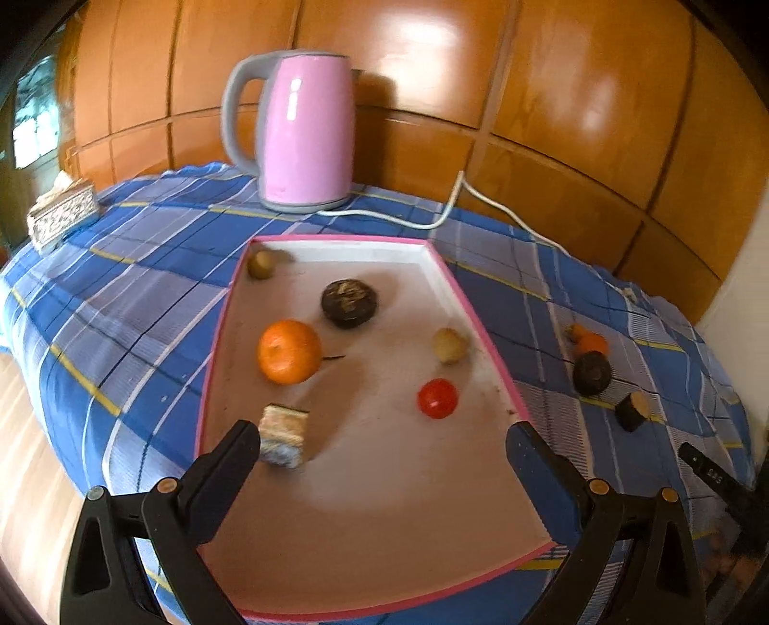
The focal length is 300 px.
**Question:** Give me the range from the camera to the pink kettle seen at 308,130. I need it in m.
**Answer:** 0.308 metres

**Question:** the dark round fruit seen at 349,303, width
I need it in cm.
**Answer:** 4.5 centimetres

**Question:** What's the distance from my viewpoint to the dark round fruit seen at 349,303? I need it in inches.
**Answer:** 8.7 inches

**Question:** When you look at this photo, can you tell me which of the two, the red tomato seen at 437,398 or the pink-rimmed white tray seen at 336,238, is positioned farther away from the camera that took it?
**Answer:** The pink-rimmed white tray

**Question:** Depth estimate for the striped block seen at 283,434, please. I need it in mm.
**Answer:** 133 millimetres

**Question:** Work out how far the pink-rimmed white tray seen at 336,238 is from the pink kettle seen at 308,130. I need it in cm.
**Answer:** 17.6 centimetres

